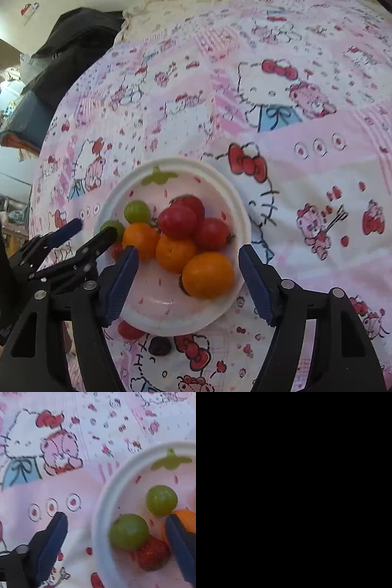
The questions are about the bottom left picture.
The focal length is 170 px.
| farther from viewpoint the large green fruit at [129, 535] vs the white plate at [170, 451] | the white plate |
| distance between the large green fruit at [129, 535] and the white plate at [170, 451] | 10.2 cm |
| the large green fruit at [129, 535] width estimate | 3.4 cm |
